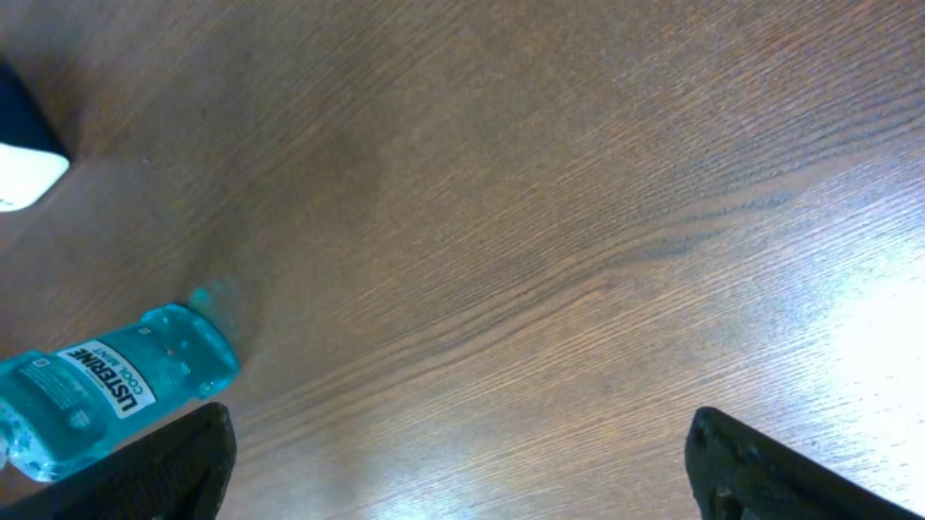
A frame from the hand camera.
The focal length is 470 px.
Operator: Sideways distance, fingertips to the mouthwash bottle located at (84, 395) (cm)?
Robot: 21.8 left
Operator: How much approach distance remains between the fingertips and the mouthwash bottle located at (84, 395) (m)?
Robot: 0.138
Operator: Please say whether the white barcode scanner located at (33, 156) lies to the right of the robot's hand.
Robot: Nope.
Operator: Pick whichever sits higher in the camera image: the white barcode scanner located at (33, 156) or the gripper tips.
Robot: The white barcode scanner located at (33, 156).
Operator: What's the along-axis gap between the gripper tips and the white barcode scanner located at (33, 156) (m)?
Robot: 0.270
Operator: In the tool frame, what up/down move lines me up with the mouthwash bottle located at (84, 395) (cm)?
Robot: 11.3 down
